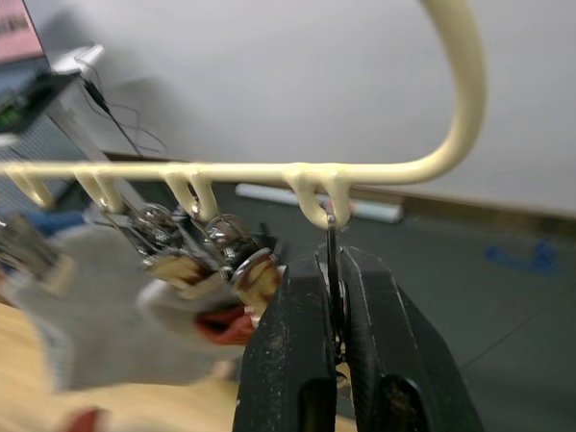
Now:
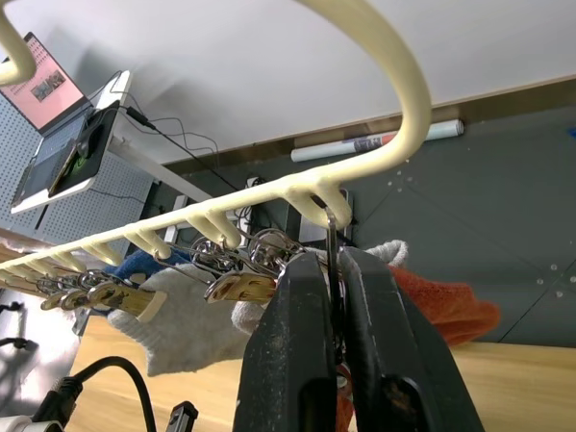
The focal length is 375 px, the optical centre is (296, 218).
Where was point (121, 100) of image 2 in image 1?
[83, 71]
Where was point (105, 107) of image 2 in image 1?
[62, 71]
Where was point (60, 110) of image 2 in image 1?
[8, 54]
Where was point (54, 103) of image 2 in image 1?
[5, 45]
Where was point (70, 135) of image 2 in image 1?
[9, 83]
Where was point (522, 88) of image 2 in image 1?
[459, 201]
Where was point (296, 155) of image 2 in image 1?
[243, 189]
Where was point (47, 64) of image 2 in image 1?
[14, 5]
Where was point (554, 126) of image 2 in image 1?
[475, 242]
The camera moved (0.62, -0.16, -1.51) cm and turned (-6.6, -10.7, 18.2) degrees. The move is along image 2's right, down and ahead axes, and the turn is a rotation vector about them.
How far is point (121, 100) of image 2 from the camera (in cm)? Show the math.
In image 1: (83, 71)
Lens distortion: small
Without the rotation = (83, 71) rotated by (6.6, 10.7, -18.2) degrees = (122, 97)
Parallax in y = 97 - 100 = -3 px, too small to triangulate
Depth by eye ≈ 100.8 cm
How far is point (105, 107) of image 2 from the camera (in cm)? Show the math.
In image 1: (62, 71)
Lens distortion: small
Without the rotation = (62, 71) rotated by (6.6, 10.7, -18.2) degrees = (105, 104)
Parallax in y = 104 - 107 = -3 px, too small to triangulate
Depth by eye ≈ 103.8 cm
